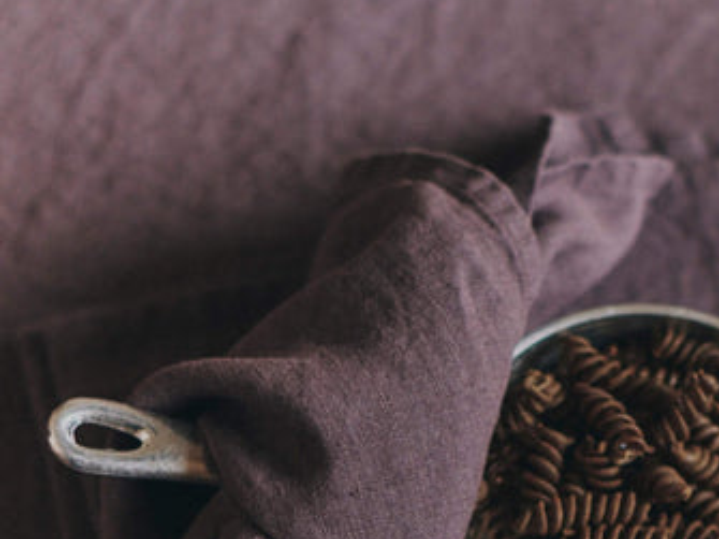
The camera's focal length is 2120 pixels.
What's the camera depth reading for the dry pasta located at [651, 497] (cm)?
Approximately 75.1 centimeters

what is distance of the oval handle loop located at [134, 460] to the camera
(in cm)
Approximately 70.8 centimeters

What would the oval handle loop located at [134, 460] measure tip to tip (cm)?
Approximately 5.7 centimeters

